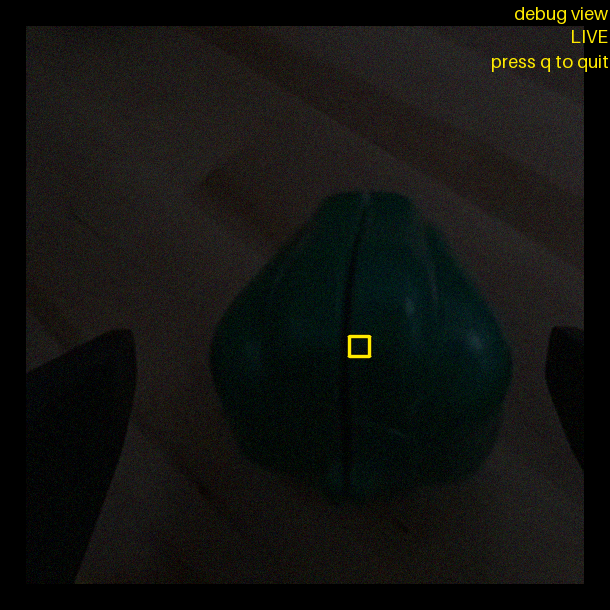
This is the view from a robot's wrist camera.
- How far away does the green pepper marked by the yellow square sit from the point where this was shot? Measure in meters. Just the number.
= 0.084
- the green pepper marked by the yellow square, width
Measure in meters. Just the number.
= 0.047
